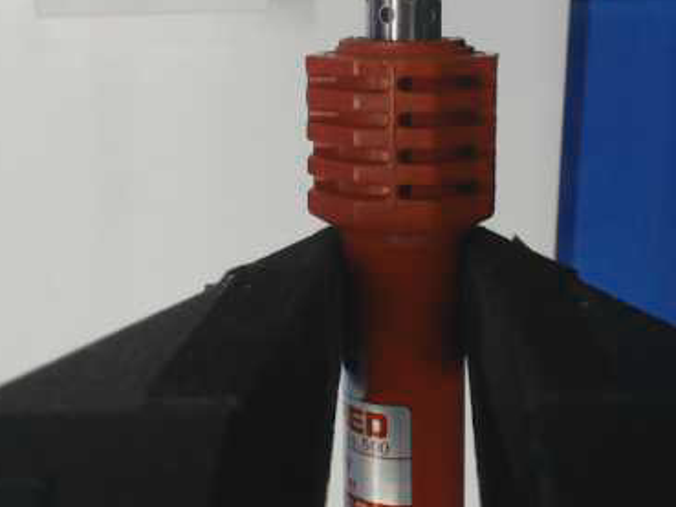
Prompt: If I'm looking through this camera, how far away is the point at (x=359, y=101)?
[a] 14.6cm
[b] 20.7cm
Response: [a] 14.6cm

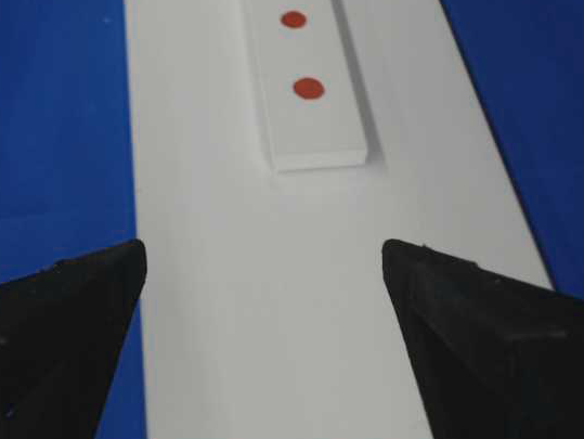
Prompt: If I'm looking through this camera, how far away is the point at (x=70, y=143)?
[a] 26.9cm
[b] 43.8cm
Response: [b] 43.8cm

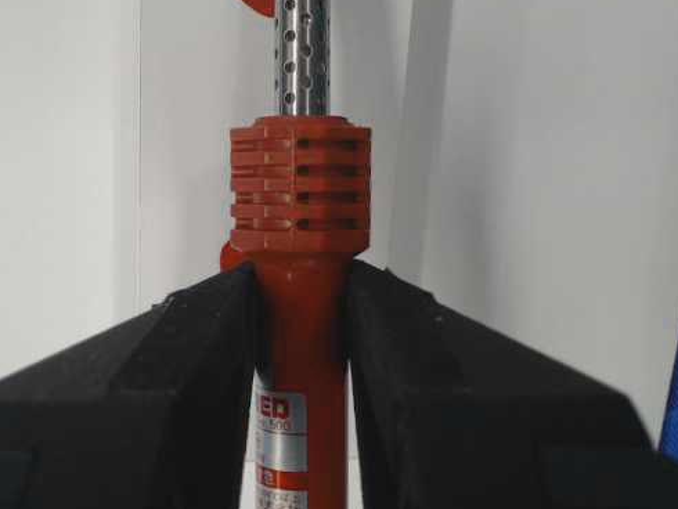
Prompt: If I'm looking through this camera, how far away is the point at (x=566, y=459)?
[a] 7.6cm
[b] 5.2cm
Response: [a] 7.6cm

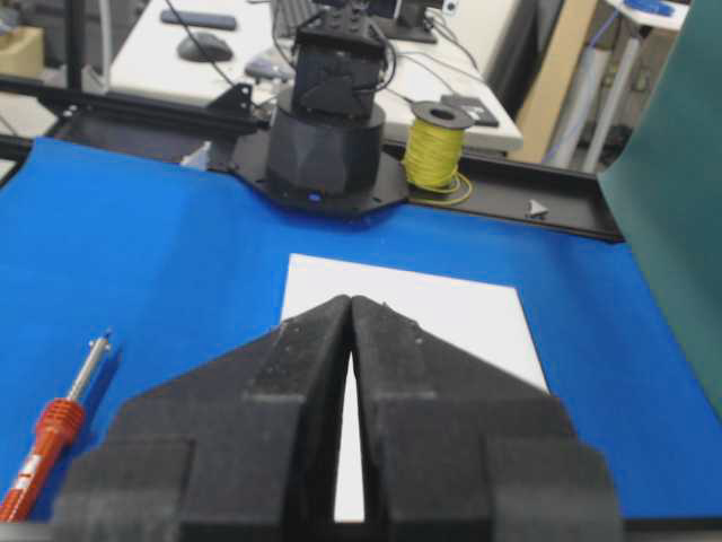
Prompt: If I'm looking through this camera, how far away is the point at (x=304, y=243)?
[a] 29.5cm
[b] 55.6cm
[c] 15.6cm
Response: [b] 55.6cm

